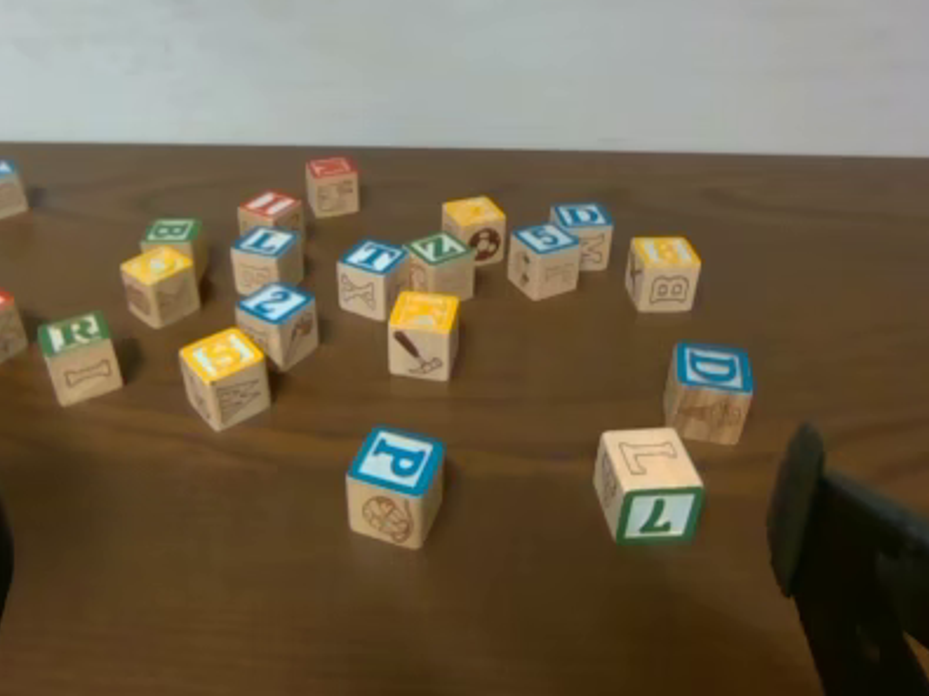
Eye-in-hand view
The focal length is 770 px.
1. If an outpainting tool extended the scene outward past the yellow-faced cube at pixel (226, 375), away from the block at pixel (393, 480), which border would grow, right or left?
left
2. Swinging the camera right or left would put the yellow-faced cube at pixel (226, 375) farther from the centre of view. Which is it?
right
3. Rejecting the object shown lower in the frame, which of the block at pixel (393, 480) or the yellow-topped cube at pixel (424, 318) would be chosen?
the yellow-topped cube
